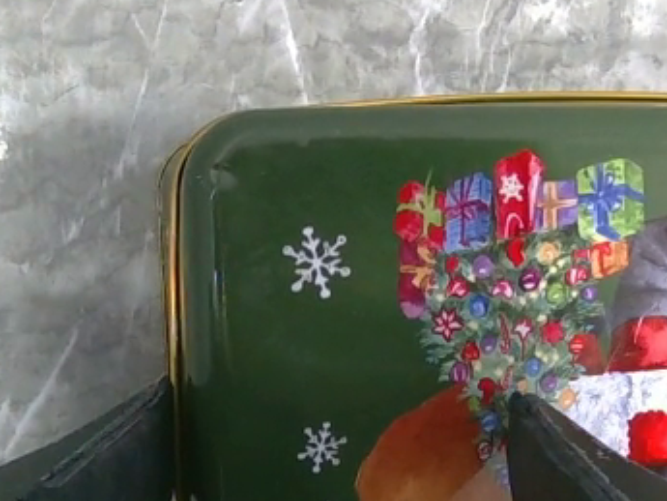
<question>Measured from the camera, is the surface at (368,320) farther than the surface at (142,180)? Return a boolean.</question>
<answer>False</answer>
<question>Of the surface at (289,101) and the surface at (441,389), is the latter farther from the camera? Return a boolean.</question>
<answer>False</answer>
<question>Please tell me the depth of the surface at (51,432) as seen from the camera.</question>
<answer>Around 0.177 meters</answer>
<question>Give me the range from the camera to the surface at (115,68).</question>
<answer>Around 0.177 meters</answer>
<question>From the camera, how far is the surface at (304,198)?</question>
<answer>Around 0.133 meters</answer>
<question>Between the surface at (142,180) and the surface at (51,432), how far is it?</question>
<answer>Around 0.062 meters</answer>
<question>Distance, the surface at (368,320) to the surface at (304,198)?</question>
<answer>Around 0.025 meters</answer>
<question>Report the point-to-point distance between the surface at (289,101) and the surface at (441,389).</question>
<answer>Around 0.086 meters</answer>
